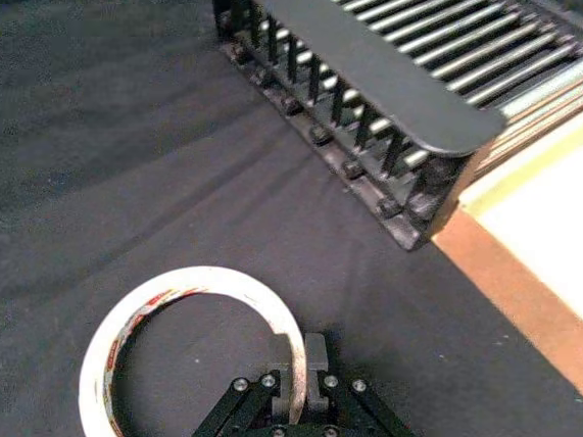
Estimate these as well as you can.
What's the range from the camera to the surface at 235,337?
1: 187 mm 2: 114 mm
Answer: 1
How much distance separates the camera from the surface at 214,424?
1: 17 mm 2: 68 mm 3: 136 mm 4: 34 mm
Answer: 3
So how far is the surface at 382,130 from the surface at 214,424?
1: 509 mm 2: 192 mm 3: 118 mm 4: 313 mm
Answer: 2
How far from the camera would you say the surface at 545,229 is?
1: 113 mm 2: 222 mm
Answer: 2
